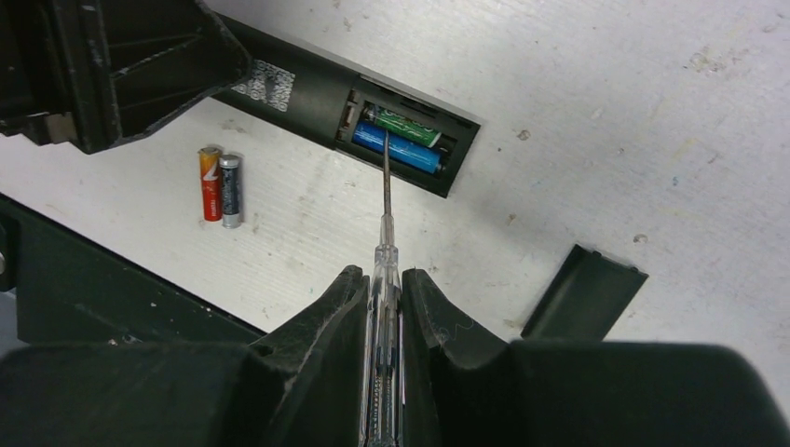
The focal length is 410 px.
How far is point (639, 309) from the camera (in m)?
0.213
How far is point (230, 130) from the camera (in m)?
0.221
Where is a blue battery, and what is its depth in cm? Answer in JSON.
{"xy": [410, 153], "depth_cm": 19.3}
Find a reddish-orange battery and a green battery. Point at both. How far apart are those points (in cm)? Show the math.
Reddish-orange battery: pixel (210, 153), depth ~ 22.2 cm
Green battery: pixel (382, 116), depth ~ 18.9 cm
Gap across the image ~ 9.6 cm
Depth gap = 22.2 - 18.9 = 3.3 cm
Distance = sqrt(gap across the image**2 + depth gap**2) = sqrt(9.6**2 + 3.3**2) = 10.2 cm
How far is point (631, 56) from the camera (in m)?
0.168
